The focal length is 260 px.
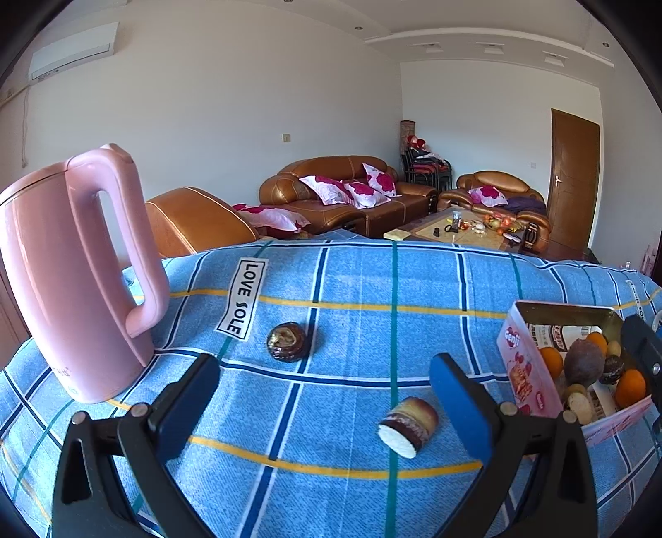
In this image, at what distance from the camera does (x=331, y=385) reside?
19.2 centimetres

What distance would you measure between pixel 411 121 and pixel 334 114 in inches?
72.26

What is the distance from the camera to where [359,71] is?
2.635m

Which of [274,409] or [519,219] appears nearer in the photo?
[274,409]

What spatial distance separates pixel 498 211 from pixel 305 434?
3221 millimetres

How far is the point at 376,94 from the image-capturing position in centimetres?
301.7

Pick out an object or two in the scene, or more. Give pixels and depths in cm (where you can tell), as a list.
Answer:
- dark round fruit (287, 342): 21.1 cm
- tall pink kettle (69, 274)

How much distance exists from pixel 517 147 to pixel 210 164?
413.8 cm

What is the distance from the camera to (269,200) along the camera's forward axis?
88.33 inches

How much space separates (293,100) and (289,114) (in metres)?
0.187

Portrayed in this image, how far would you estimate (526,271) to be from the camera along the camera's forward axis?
0.776 ft

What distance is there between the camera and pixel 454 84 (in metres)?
2.756

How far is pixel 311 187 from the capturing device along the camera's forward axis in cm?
215.2

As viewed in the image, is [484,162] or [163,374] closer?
[163,374]

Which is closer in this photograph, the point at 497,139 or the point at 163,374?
the point at 163,374

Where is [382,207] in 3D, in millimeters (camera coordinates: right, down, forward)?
(561, -722, 2318)

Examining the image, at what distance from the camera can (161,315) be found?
18.8 cm

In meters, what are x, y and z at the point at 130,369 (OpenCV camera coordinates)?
(-0.190, 0.085, 0.184)
